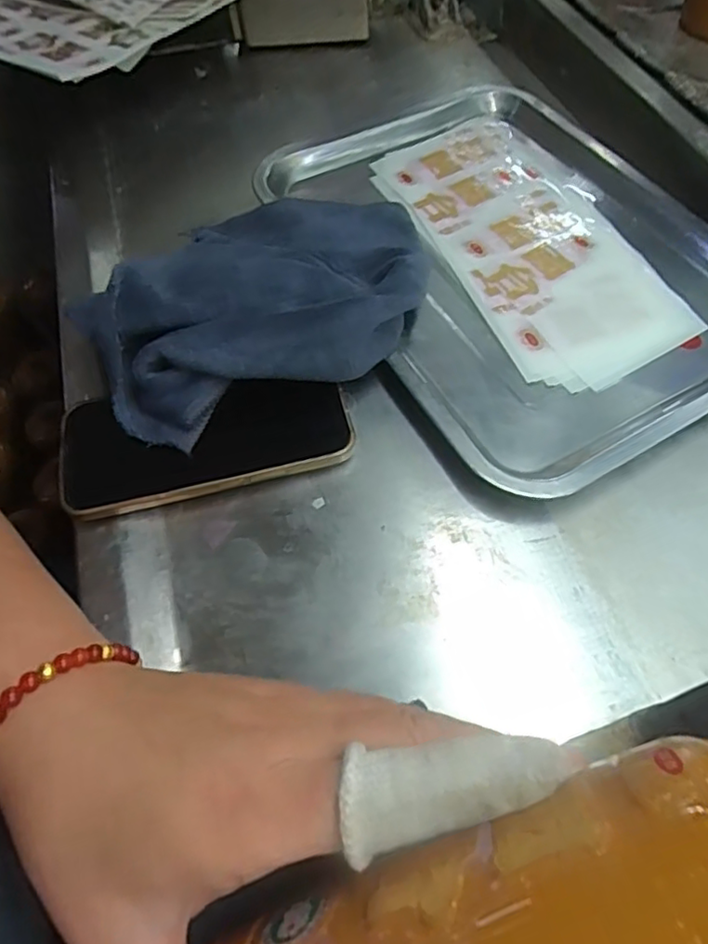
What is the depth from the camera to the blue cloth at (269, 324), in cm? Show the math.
Opposite edges: (106, 379), (423, 244)
Real size across the view ~ 21.4 cm
Size in the image = sqrt((423 - 106)**2 + (379 - 244)**2) = 345 px
Focal length ~ 610 px
Depth = focal length * real size / size in the image = 610 * 21.4 / 345 = 37.8 cm
